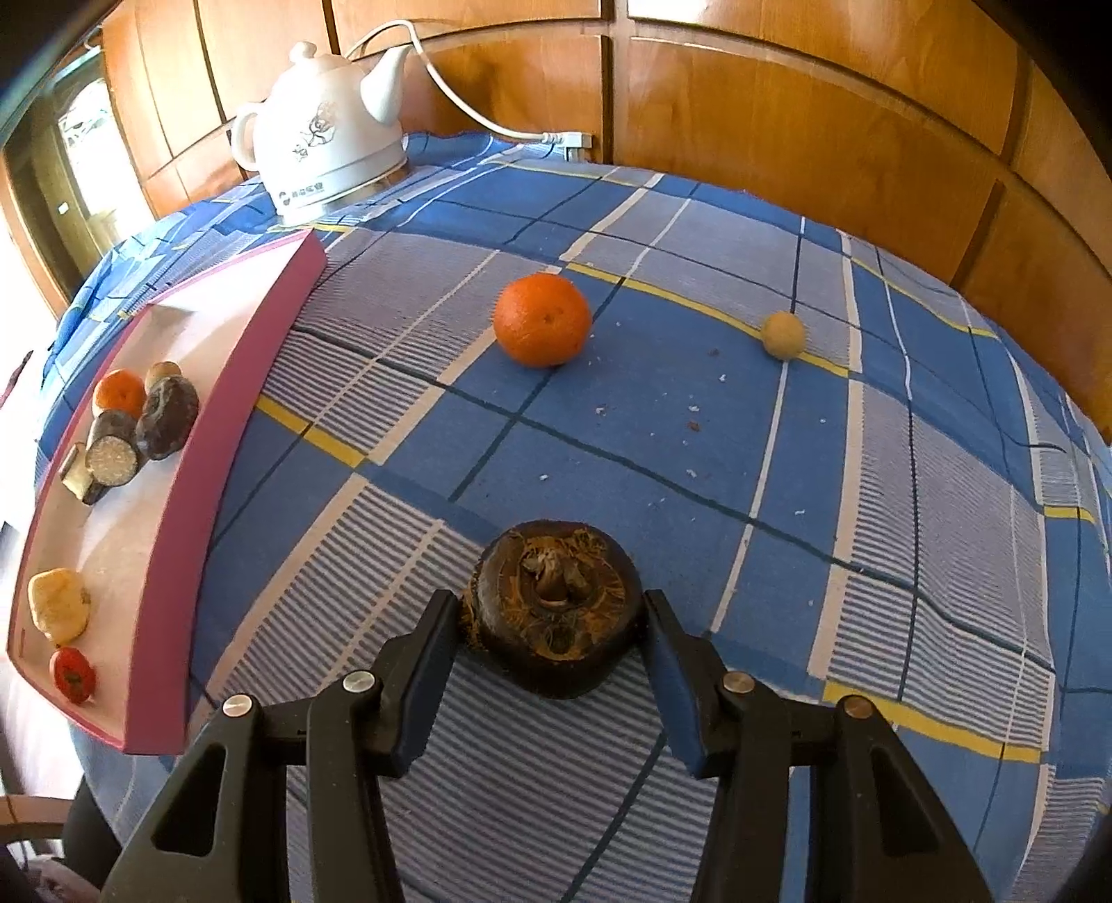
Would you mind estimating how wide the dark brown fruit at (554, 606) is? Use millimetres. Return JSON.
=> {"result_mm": 44}
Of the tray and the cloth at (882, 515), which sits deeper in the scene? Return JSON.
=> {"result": "tray"}
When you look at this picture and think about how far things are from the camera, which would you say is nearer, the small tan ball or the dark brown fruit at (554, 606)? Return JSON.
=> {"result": "dark brown fruit"}
